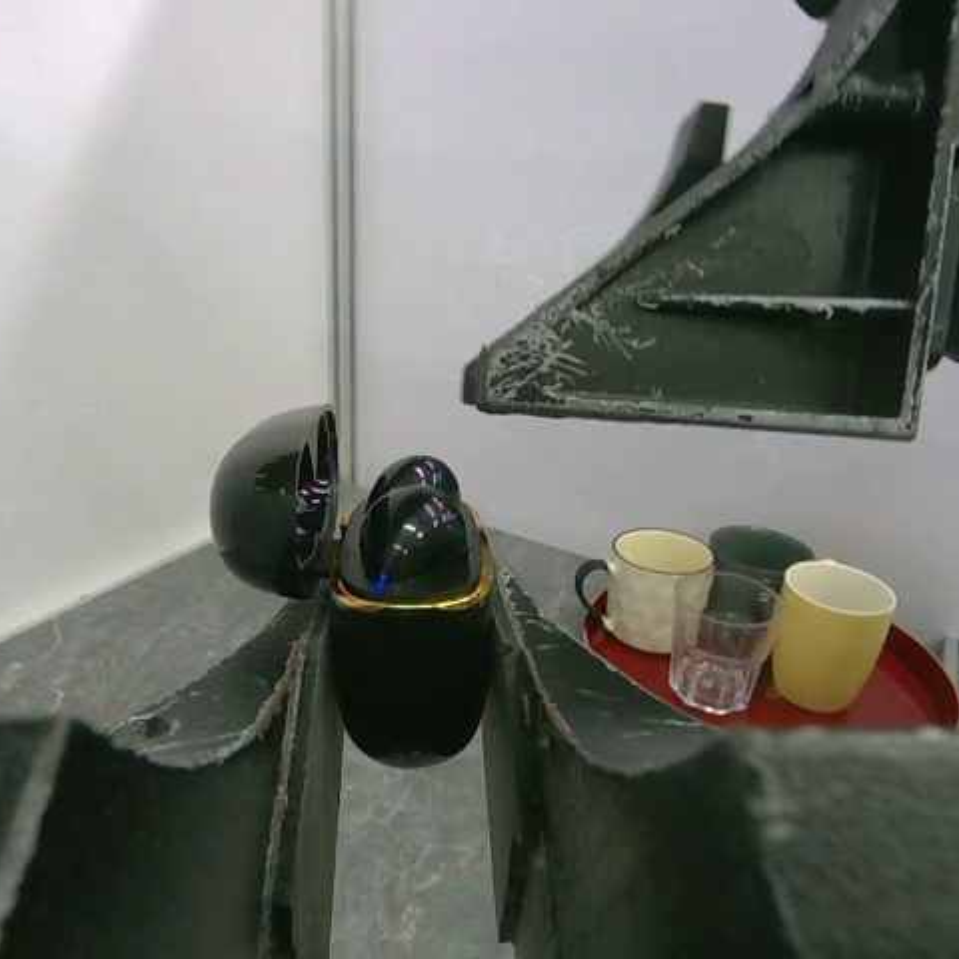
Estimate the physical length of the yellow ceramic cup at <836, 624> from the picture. About 4.6 inches
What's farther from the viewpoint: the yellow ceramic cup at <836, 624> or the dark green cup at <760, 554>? The dark green cup
